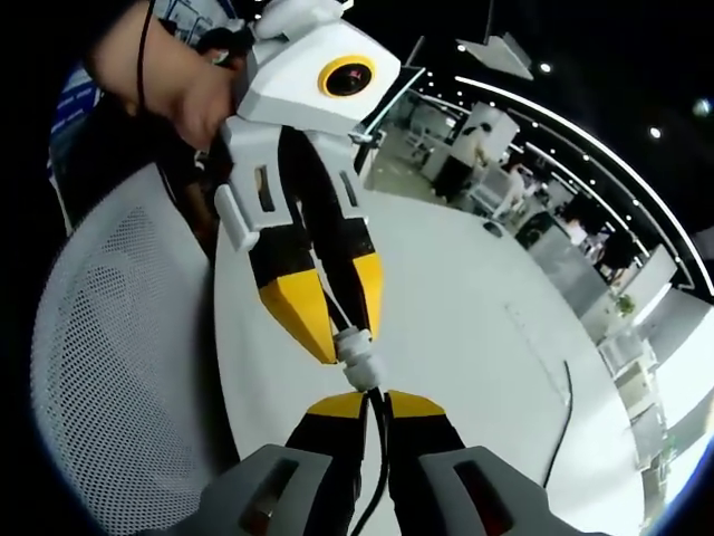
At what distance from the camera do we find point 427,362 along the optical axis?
1.024 feet

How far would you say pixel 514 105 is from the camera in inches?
115.87

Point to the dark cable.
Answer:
[384,442]

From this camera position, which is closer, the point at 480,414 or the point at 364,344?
the point at 364,344

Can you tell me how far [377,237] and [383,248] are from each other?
3.5cm

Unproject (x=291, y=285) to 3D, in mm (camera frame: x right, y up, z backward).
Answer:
(-32, -3, -98)

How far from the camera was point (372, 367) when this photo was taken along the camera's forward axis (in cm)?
10.8

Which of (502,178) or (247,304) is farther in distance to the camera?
(502,178)

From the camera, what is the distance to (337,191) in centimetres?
12.8

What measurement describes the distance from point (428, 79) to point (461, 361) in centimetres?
600.3

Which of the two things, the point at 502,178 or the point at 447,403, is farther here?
the point at 502,178

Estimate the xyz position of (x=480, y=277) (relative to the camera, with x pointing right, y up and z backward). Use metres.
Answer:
(0.287, 0.000, -0.554)

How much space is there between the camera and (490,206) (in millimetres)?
2471

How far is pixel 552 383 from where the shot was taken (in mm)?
375

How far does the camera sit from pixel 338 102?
102 mm

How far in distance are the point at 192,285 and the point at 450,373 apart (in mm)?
378

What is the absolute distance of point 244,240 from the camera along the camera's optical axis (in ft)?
0.293

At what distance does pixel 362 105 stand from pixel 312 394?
0.847ft
